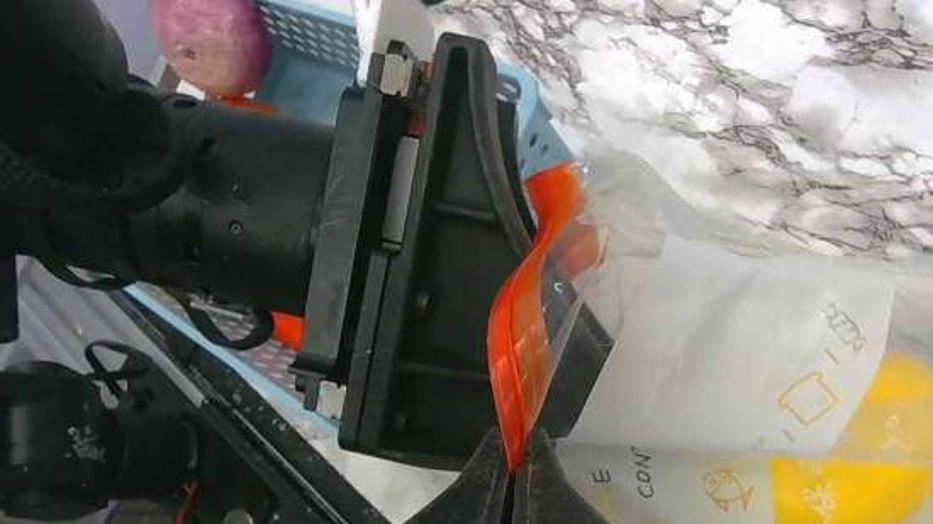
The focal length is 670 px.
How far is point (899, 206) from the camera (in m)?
0.327
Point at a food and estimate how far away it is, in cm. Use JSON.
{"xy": [209, 27], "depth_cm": 39.6}
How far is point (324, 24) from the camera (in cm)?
40.0
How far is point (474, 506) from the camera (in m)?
0.099
